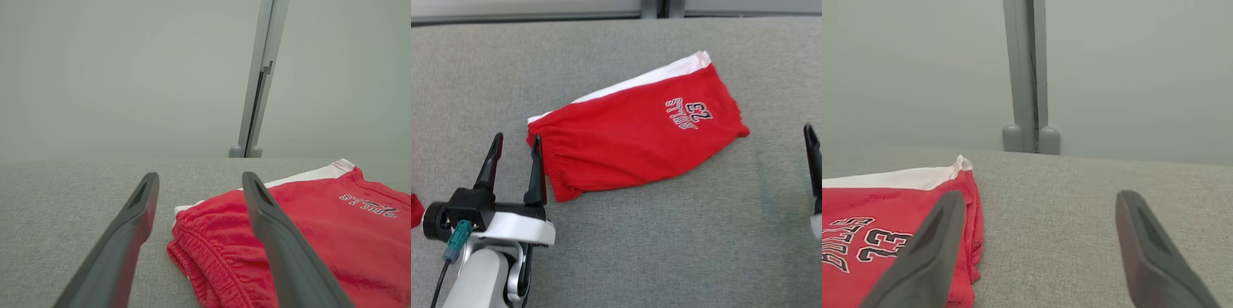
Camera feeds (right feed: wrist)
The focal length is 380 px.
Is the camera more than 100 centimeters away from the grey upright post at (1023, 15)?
No.

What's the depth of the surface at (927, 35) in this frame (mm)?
Depth: 661 millimeters.

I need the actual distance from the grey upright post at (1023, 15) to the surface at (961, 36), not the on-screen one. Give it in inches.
4.4 inches or so.

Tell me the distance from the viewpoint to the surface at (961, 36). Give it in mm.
Close to 648 millimeters.

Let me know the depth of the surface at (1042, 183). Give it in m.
I'd say 0.330 meters.

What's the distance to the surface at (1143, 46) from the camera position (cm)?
It's roughly 58.9 centimeters from the lens.

